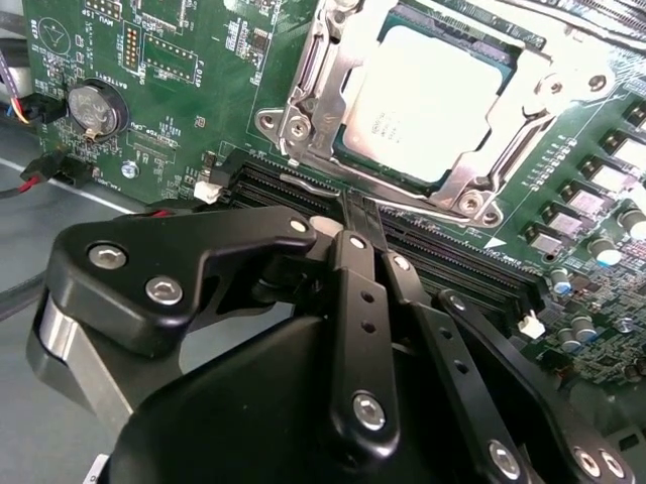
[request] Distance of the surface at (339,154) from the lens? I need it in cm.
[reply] 14.7 centimeters.
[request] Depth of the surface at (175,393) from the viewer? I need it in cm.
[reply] 6.1 centimeters.
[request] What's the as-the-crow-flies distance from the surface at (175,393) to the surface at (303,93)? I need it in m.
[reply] 0.106 meters.
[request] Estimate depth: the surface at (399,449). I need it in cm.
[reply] 6.8 centimeters.
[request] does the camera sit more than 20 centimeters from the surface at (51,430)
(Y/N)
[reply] N.
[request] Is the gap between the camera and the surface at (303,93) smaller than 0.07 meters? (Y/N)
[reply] N.
